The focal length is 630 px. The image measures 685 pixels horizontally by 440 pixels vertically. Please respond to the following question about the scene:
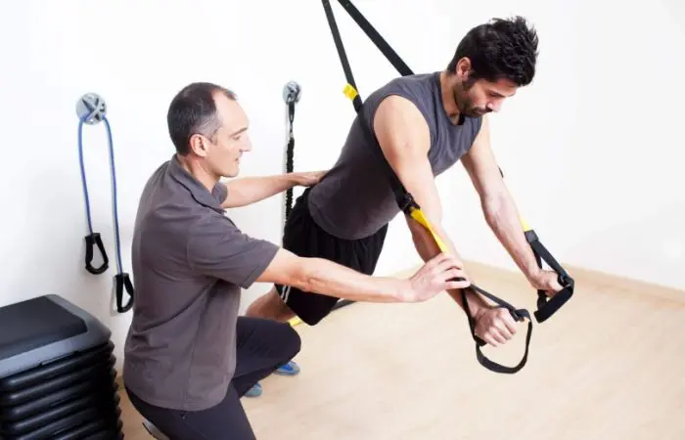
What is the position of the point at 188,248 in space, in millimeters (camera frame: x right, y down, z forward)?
(-312, 58, 1280)

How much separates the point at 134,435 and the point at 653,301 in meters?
2.31

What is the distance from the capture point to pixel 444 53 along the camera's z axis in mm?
3266

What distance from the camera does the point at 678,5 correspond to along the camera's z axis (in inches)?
105

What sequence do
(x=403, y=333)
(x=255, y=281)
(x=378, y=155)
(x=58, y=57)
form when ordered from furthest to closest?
(x=403, y=333) > (x=58, y=57) > (x=378, y=155) > (x=255, y=281)

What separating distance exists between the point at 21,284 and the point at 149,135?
604 mm

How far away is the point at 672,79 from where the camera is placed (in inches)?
107

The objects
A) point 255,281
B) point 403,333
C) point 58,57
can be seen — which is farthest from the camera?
point 403,333

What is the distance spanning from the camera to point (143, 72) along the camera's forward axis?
6.63 ft

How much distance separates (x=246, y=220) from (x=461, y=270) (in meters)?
1.28

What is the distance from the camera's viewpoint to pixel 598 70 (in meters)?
2.89

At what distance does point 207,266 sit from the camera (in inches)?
50.6

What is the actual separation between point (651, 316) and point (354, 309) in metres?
1.30

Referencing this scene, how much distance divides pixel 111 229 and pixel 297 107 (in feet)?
2.92

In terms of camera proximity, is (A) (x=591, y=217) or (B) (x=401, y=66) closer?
(B) (x=401, y=66)

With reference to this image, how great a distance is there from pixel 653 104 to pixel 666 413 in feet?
4.57

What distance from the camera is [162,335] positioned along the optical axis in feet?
4.52

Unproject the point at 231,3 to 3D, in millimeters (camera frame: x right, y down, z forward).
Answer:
(-386, -754, 2201)

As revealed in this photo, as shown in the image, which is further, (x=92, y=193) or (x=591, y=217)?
(x=591, y=217)

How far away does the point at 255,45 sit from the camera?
231 cm

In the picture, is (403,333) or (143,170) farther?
(403,333)

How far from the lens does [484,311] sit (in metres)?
1.46

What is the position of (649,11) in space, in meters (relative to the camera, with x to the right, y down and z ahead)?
(1.32, -0.90, 2.72)
